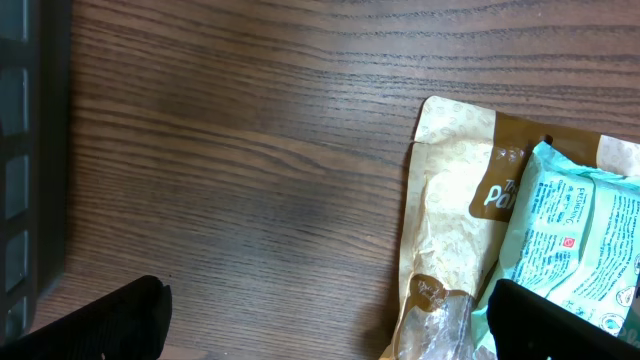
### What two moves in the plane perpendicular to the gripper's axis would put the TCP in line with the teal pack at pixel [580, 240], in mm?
141 millimetres to the right; 33 millimetres down.

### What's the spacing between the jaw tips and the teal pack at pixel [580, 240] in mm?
About 161 millimetres.

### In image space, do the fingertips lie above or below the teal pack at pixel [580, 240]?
Below.

